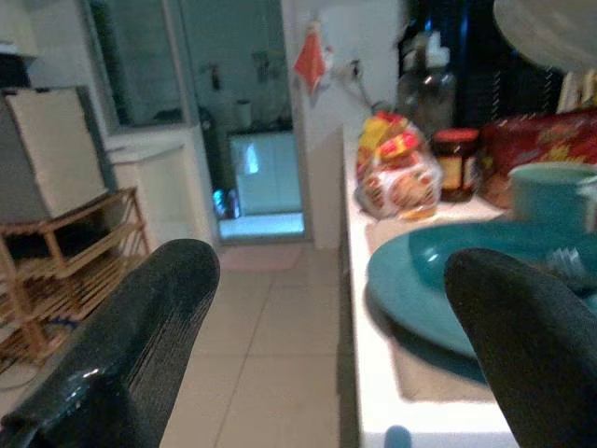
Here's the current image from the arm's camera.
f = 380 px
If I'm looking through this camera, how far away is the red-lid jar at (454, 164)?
58 centimeters
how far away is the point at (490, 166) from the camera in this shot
56 centimeters
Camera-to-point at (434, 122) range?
64 centimeters
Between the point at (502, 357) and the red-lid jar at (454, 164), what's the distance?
55 centimeters
